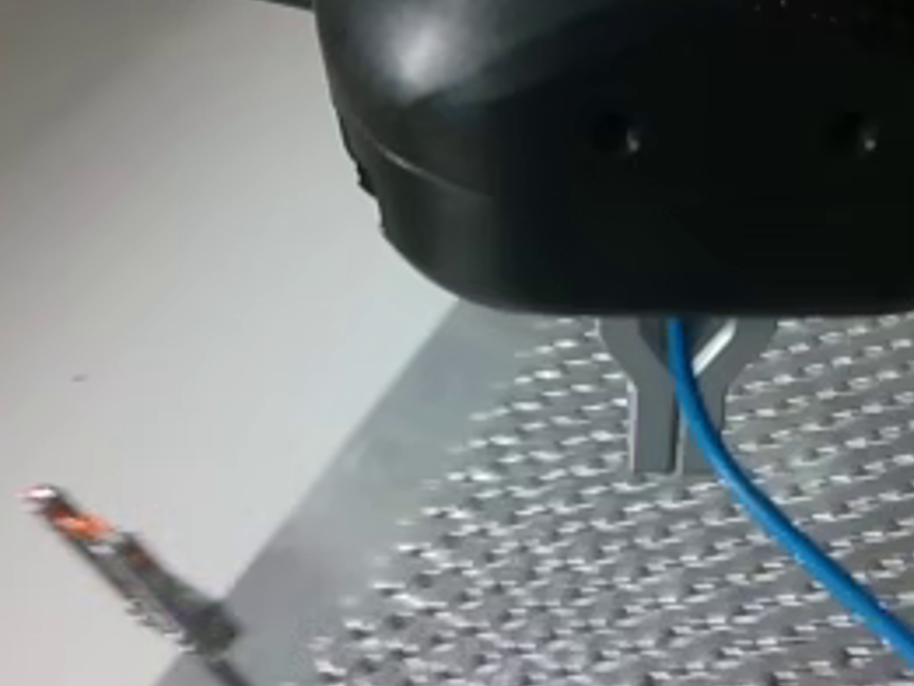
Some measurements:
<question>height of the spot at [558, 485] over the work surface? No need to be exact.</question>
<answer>roughly 0.00 meters</answer>
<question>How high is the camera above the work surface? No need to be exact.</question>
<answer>roughly 0.36 meters</answer>
